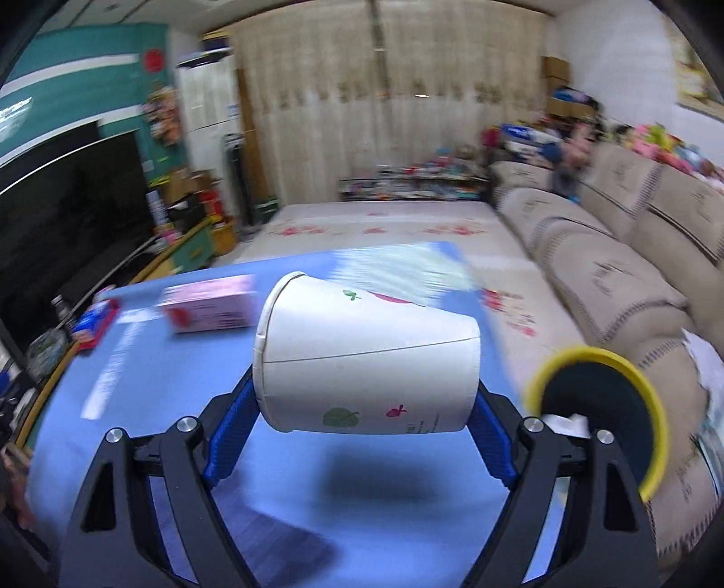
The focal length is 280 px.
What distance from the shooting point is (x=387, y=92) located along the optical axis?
2.051m

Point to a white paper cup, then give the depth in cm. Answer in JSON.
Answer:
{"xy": [366, 357], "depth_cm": 9.6}

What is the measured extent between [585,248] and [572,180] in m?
0.972

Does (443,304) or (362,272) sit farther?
(362,272)

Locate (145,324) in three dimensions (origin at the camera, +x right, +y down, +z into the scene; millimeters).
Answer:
(-308, 41, 314)

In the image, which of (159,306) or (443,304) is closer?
(443,304)

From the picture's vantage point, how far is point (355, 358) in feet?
0.316

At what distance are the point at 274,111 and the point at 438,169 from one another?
5.434ft

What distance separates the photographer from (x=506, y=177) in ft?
5.360

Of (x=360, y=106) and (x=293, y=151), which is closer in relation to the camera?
(x=360, y=106)

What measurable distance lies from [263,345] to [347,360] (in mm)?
31

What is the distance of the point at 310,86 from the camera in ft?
6.601

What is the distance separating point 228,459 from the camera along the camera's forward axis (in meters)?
0.068

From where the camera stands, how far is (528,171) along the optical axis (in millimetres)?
1546

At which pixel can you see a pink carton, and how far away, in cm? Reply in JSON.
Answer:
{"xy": [212, 308], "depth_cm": 28.4}

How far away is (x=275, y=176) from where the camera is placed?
2558 mm

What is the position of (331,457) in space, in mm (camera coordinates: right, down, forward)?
(-20, 117, 177)

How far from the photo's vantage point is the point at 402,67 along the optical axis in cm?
186.6

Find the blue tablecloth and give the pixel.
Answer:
(135, 429)

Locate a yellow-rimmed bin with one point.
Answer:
(602, 407)

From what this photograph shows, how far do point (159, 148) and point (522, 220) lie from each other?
2.751 metres
